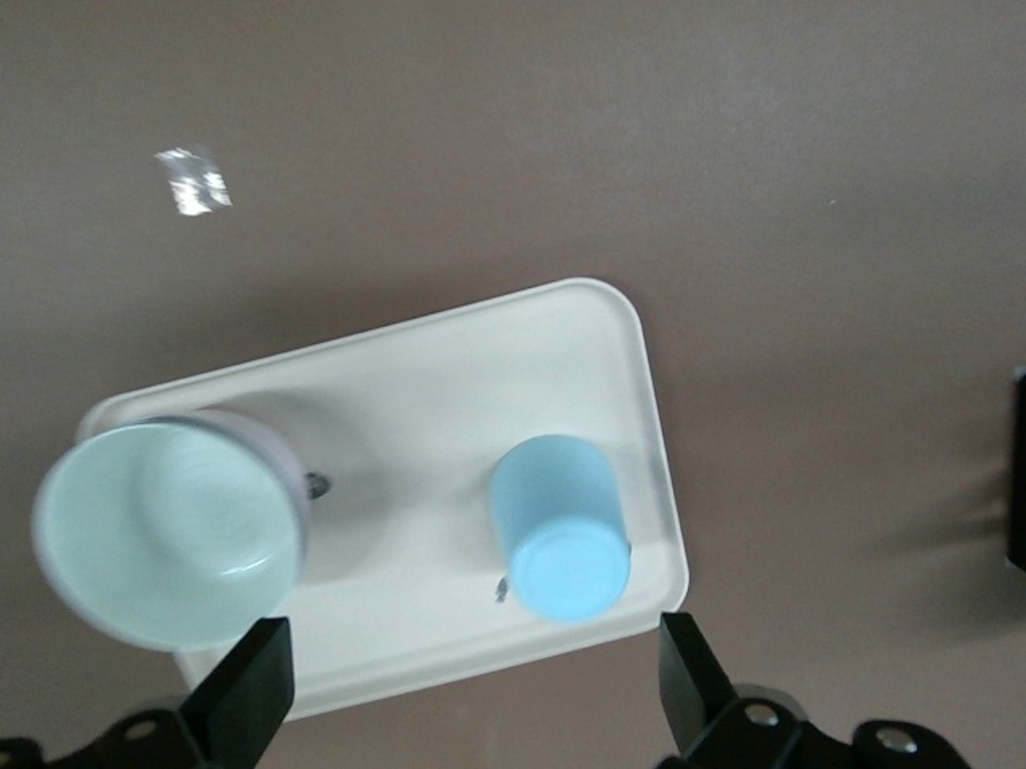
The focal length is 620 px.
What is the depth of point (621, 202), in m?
0.321
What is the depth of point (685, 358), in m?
0.347
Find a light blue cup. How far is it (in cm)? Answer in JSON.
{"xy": [553, 495], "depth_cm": 29.7}
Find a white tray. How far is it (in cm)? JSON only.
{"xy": [407, 409], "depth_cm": 34.3}
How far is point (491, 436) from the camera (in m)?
0.351
